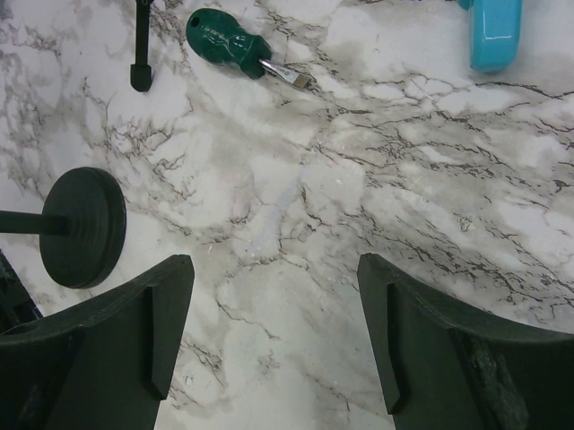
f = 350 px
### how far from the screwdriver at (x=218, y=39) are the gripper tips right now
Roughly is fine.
Close to 6in.

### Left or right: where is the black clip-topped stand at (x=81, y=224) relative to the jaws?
Pretty sure it's left.

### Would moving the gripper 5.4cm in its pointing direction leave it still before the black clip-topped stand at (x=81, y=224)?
yes

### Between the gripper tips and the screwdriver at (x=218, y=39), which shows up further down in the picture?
The gripper tips are further down in the picture.

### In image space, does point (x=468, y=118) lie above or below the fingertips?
In the picture, point (x=468, y=118) is above the fingertips.

